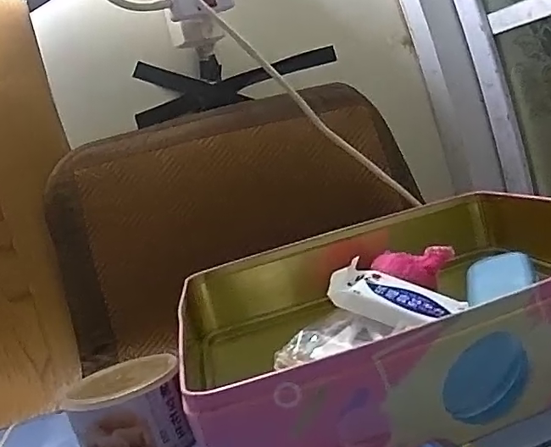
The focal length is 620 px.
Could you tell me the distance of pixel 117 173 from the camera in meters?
0.61

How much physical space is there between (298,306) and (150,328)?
147mm

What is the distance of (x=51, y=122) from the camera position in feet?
2.02

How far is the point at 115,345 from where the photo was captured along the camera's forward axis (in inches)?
23.71

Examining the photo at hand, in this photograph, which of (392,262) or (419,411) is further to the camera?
(392,262)

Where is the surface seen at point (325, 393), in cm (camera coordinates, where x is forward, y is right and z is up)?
(28.5, 2.4, -7.8)

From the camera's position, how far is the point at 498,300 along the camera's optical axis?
292mm

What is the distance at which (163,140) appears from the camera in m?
0.63

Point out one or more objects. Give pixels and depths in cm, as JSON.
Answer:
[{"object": "light blue case", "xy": [500, 275], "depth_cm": 40.5}, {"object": "pink tin box", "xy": [479, 404], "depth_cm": 29.6}]

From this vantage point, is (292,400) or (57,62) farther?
(57,62)

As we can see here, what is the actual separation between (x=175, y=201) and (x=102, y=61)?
0.17 m

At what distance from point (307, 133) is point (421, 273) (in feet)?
0.69

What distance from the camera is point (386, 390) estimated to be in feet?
0.95

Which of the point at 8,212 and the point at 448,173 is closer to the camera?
the point at 8,212

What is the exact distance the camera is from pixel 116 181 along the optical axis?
61.0 cm

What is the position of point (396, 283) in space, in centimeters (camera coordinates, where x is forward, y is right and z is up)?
(45.0, 8.7, -4.2)

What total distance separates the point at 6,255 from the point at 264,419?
42.8cm

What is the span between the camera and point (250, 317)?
58.5cm
